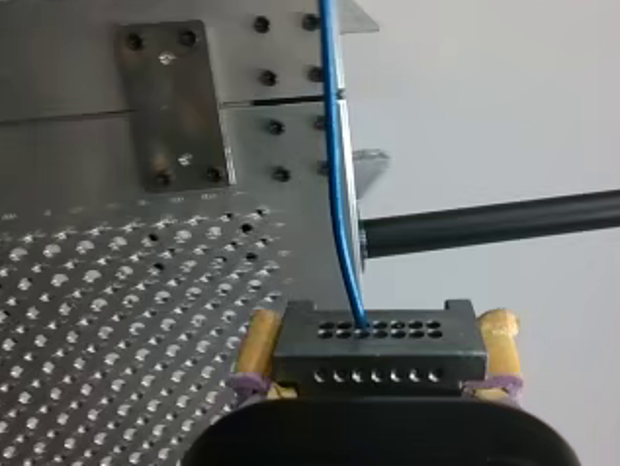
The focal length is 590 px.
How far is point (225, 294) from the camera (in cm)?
39.9
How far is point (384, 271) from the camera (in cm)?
45.5
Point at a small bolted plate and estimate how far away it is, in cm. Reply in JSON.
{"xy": [163, 53], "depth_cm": 34.6}
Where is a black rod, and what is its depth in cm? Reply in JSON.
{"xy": [511, 222], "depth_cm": 45.1}
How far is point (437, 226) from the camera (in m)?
0.443
